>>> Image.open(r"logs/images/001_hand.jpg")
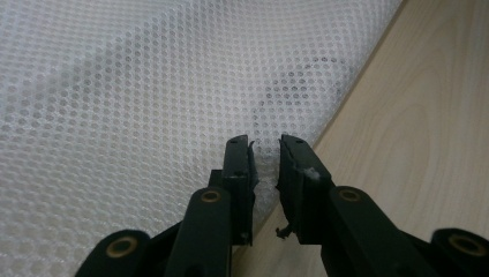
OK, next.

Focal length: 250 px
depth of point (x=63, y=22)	15.0 centimetres
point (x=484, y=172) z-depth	12.8 centimetres
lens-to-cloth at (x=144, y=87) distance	12.6 centimetres
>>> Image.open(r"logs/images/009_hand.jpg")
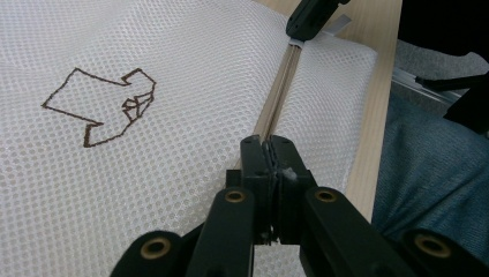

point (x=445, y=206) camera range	23.6 centimetres
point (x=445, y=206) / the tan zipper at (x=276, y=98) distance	19.8 centimetres
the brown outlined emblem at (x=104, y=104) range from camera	16.7 centimetres
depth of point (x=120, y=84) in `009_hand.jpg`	17.6 centimetres
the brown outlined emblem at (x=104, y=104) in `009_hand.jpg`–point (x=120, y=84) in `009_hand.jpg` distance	1.9 centimetres
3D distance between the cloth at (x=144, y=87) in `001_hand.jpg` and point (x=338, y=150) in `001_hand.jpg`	10.4 centimetres
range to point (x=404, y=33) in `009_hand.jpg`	114.2 centimetres
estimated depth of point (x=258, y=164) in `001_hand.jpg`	10.7 centimetres
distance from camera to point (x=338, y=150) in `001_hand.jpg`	12.9 centimetres
